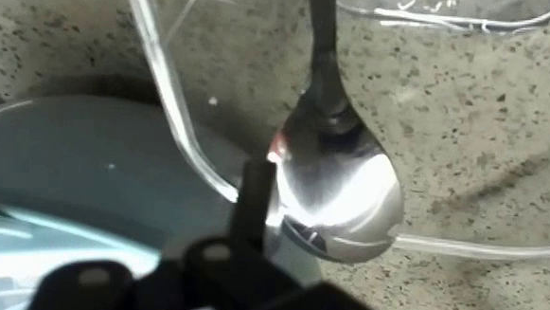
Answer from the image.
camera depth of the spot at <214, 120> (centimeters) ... 31
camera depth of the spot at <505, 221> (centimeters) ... 33
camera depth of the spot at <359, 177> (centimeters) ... 19
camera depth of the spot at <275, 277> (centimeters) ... 11
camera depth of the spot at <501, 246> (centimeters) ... 34
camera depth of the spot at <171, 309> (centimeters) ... 11
